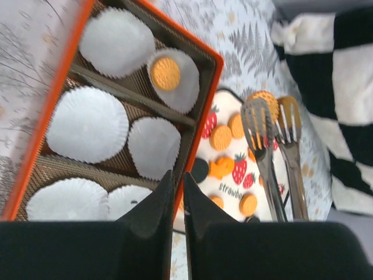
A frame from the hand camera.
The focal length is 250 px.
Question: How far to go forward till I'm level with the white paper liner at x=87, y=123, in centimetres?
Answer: 14.1 cm

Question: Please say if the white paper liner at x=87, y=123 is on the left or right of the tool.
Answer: left

